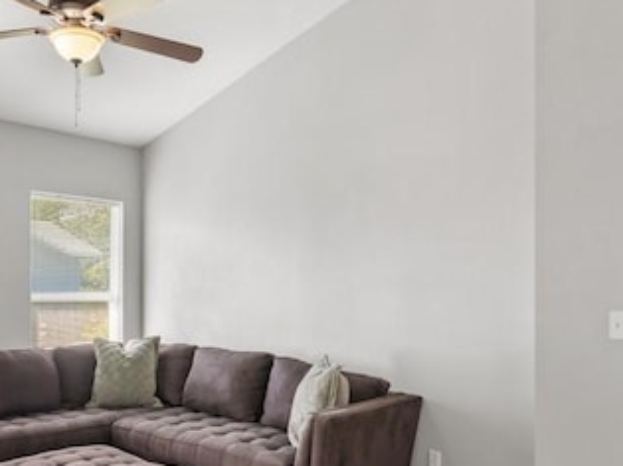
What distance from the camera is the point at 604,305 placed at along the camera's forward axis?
328 cm

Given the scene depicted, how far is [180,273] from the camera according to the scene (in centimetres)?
515

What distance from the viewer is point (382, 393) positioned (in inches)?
143

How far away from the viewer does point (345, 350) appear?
4029mm

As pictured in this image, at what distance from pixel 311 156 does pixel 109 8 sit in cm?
193

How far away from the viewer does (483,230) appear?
11.5 ft

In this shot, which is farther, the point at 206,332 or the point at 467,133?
the point at 206,332

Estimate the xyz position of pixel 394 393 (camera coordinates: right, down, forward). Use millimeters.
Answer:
(448, 901, 3688)

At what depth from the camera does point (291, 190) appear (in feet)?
14.5

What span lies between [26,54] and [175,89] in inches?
45.9

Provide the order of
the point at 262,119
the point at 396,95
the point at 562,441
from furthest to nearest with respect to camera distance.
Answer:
the point at 262,119 > the point at 396,95 > the point at 562,441

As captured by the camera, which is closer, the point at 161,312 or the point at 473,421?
the point at 473,421

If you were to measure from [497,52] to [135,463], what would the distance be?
9.10ft

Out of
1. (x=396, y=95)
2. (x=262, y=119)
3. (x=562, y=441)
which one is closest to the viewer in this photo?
(x=562, y=441)

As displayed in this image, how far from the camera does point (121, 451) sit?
3.56 metres

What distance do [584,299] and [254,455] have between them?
177 cm

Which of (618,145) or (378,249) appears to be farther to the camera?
(378,249)

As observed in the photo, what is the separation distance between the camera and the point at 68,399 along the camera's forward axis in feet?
14.1

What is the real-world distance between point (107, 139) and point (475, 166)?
3.02 m

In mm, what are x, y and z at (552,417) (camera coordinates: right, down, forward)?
(1143, 896, 3277)

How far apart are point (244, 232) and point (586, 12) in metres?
2.46

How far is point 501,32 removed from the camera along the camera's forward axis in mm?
3513

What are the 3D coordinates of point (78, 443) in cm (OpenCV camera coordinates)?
(-143, 129, 380)
